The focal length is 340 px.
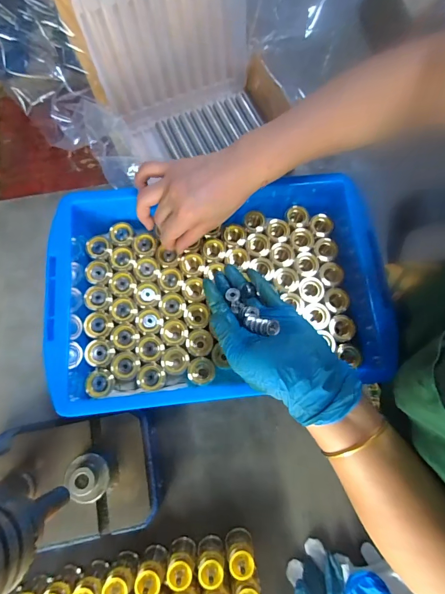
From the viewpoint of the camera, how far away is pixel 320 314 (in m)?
0.397

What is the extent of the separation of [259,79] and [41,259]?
16.90 inches

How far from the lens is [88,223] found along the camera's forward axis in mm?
414

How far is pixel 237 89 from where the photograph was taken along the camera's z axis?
1.775 feet

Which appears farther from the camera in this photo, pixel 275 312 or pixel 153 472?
pixel 153 472

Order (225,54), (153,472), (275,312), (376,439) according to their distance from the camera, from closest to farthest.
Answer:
(376,439)
(275,312)
(153,472)
(225,54)

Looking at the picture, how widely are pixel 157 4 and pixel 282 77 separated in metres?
0.209

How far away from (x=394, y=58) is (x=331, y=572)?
1.682 feet

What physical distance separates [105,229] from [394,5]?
1.292 m

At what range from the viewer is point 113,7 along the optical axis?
0.399m

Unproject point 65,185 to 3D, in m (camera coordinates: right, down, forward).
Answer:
(-0.237, -0.169, 0.503)

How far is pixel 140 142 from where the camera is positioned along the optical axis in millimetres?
521

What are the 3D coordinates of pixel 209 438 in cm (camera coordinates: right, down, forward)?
(-1.6, 16.7, 39.9)

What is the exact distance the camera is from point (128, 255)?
0.414m

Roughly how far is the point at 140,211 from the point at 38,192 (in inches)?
9.37

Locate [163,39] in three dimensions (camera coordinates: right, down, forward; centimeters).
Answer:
(-7.9, -34.7, 45.0)

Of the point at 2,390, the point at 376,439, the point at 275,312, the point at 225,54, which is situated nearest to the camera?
the point at 376,439

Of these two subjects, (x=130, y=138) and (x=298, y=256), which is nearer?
(x=298, y=256)

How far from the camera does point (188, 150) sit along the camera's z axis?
506 millimetres

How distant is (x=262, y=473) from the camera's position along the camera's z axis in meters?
0.398

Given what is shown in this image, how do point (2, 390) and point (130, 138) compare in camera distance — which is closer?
point (2, 390)

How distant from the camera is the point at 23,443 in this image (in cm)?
36.2

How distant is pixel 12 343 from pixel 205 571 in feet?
1.136
